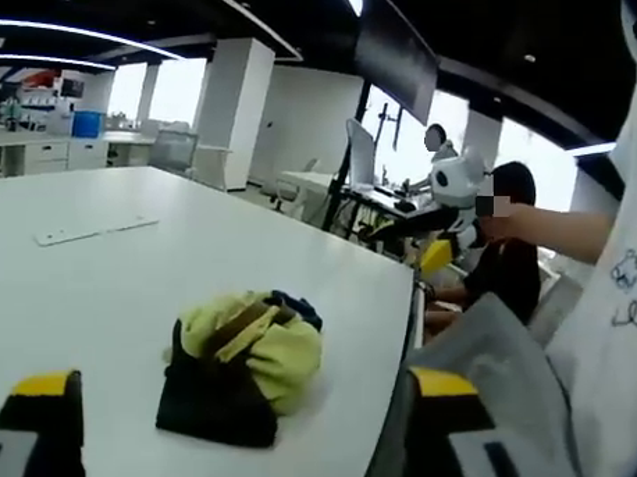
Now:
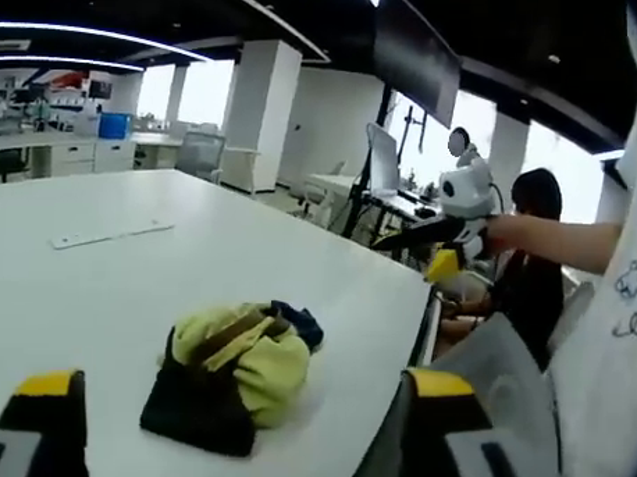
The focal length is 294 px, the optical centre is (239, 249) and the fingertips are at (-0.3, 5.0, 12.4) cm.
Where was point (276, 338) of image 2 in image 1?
[285, 325]
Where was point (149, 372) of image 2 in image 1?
[154, 368]
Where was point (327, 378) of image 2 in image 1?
[332, 365]
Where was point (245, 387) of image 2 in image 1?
[260, 376]
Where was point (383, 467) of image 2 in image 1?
[391, 460]
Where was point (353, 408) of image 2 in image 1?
[360, 393]
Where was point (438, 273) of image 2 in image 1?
[433, 262]
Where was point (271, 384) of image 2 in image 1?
[287, 370]
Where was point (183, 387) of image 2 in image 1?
[196, 379]
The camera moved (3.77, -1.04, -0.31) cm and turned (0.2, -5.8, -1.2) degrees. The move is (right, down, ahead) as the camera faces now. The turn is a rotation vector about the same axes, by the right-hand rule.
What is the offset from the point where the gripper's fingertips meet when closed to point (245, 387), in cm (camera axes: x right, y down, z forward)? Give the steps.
Match in image 1: (260, 376)
Lens distortion: small
Corrected for the turn = (260, 376) rotated by (-0.2, 5.8, 1.2) degrees = (288, 379)
Disparity in x = 288 - 245 = 43 px
Pixels from centre = 288 - 239 = 49 px
Depth = (focal length * move right - pixels from centre * move ahead) / disparity = (294 * 3.77 - 49 * (-0.31)) / 43 = (1108.38 - (-15.19)) / 43 = 1123.57 / 43 = 26.1 cm
Right of the camera ~ 0.5 cm
Down from the camera ~ 13.3 cm
Offset = (right, down, depth) - fingertips = (0.5, 13.3, 26.1) - (-0.3, 5.0, 12.4) = (0.8, 8.3, 13.7) cm
Is that point where the fingertips would close? no
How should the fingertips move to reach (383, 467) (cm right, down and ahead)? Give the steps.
Match in image 1: (391, 460)
Lens distortion: too large to triangulate
Depth ~ 20.9 cm
Right of the camera ~ 14.6 cm
Down from the camera ~ 22.3 cm
Offset = (right, down, depth) - fingertips = (14.6, 22.3, 20.9) - (-0.3, 5.0, 12.4) = (14.9, 17.3, 8.5) cm
Is that point where the fingertips would close? no
